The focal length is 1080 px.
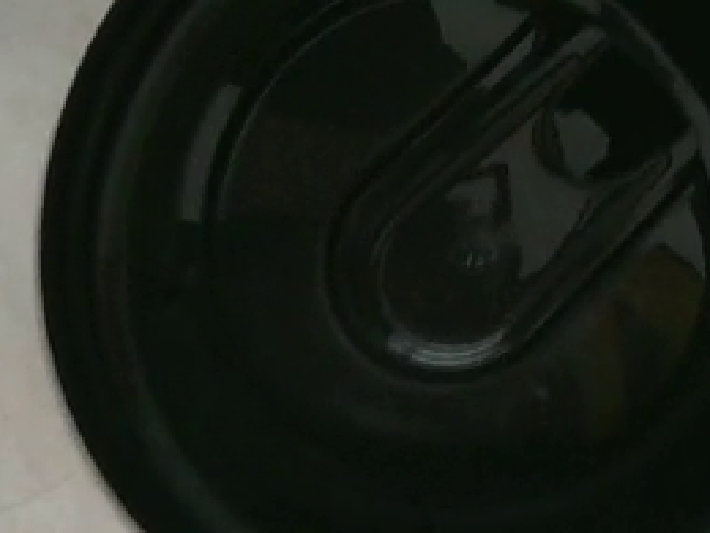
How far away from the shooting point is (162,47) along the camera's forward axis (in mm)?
107

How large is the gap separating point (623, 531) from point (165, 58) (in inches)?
2.81

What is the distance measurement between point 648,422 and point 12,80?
0.356ft

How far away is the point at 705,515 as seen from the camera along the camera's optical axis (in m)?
0.116

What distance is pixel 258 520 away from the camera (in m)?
0.117

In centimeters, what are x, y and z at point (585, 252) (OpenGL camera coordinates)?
(2.8, 0.2, -12.9)

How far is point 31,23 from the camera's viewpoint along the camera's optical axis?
0.168m

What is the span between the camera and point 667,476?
0.400 ft

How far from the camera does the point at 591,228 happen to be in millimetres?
128

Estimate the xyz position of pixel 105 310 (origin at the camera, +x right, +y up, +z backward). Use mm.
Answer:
(-26, -5, -112)

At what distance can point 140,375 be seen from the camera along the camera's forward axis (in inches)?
4.50

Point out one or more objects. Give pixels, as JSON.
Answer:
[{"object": "black lid", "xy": [479, 236]}]

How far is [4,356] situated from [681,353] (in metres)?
0.105

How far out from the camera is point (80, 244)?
0.360 feet
